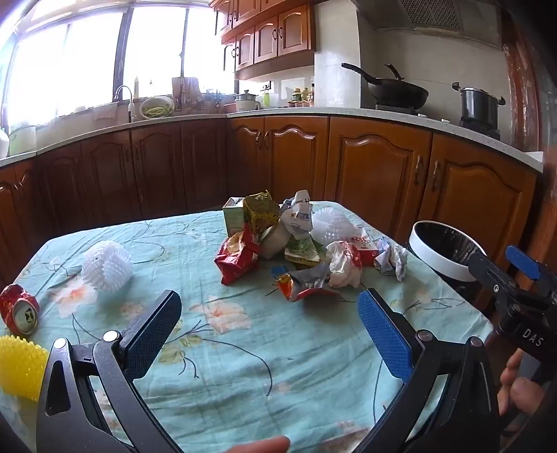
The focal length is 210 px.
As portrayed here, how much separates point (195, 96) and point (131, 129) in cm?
71.6

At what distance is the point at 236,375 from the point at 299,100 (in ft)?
5.684

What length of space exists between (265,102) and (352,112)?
0.847 metres

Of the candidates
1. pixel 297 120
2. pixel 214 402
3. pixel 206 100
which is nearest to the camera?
pixel 214 402

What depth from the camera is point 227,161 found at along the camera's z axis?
5.122ft

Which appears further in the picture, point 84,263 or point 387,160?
point 387,160

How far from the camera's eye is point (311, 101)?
1274 millimetres

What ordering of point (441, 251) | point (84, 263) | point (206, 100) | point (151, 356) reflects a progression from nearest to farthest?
1. point (151, 356)
2. point (84, 263)
3. point (441, 251)
4. point (206, 100)

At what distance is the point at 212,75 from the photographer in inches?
68.82

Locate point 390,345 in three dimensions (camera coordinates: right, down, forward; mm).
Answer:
(51, 49, 69)

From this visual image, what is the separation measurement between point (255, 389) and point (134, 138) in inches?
56.43

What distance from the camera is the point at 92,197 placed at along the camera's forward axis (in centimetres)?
102.1

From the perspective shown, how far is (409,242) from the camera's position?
37.1 cm

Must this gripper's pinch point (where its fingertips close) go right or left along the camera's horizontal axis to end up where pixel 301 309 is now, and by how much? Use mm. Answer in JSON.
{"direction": "right", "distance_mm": 40}

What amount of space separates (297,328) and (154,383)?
16.1 centimetres

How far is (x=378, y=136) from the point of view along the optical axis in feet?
2.230

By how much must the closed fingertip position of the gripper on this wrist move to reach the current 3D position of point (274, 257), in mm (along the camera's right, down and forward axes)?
(10, 11, 209)

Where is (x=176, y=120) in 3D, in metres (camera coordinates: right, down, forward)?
(-0.609, -0.720, 1.209)

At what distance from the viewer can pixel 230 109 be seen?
65.32 inches

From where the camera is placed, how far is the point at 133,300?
234 millimetres

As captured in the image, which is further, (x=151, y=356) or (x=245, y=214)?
(x=245, y=214)

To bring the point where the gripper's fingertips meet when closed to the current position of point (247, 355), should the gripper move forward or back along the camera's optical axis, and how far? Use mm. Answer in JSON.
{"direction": "forward", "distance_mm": 53}

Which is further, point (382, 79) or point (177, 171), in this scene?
point (177, 171)

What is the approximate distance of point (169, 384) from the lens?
14.1 centimetres

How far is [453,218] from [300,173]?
744mm

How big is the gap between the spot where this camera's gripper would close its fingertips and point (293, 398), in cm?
11.3

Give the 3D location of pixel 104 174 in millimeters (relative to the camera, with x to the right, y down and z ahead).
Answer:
(-1024, -342, 1028)
